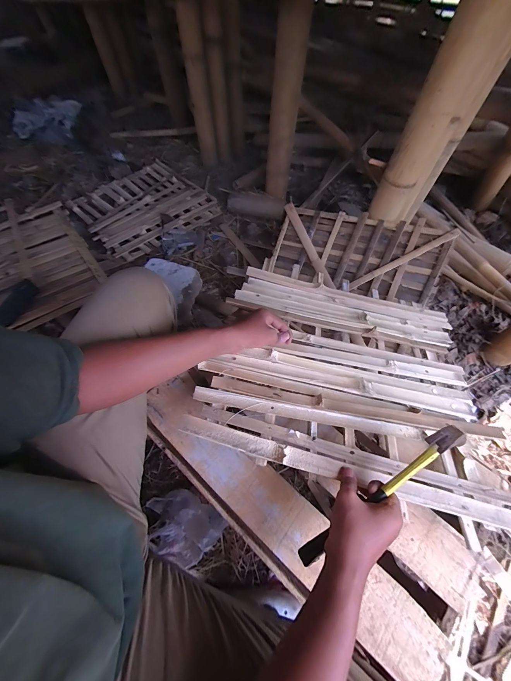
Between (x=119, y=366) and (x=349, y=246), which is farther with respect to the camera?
(x=349, y=246)

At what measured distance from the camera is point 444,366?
562 mm

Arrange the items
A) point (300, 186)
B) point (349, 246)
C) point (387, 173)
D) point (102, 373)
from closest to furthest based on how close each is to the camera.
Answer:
point (102, 373) → point (387, 173) → point (349, 246) → point (300, 186)

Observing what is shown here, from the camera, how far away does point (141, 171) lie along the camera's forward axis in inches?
49.17

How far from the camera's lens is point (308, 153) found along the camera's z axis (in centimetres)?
128.3

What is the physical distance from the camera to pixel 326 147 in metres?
1.247

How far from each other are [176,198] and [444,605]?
4.768ft

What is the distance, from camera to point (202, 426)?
1.309 feet

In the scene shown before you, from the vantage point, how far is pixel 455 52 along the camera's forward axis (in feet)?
1.626

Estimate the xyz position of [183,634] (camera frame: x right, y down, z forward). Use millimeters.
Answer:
(-93, 378, 337)

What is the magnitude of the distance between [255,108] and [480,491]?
1743mm

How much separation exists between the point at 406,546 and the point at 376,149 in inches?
53.98

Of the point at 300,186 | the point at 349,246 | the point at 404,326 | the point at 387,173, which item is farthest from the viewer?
the point at 300,186

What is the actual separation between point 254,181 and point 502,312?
111.5cm

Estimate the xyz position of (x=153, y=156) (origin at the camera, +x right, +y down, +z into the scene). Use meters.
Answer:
(-0.526, -0.952, 1.358)

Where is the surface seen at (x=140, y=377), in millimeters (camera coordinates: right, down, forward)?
(-168, 53, 383)

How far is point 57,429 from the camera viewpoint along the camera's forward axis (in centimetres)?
37.6

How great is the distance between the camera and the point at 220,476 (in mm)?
448

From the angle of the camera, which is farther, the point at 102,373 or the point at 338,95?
the point at 338,95

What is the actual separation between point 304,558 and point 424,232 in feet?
2.738

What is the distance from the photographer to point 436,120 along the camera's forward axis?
580mm

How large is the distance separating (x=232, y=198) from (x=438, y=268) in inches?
32.98

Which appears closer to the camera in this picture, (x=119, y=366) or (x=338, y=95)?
(x=119, y=366)
